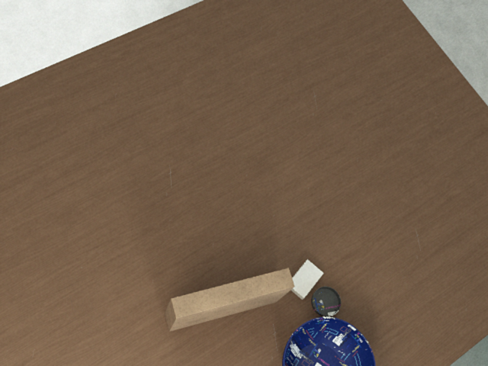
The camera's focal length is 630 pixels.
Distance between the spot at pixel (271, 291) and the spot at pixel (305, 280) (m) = 0.176
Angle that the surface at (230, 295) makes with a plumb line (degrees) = 90
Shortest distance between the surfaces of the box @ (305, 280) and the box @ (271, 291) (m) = 0.031
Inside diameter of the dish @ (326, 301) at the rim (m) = 0.058
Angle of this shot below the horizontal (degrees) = 66
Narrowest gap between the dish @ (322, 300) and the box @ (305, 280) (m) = 0.009
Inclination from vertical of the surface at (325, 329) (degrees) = 31
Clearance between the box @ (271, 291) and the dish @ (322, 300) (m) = 0.073
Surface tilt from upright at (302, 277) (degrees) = 90
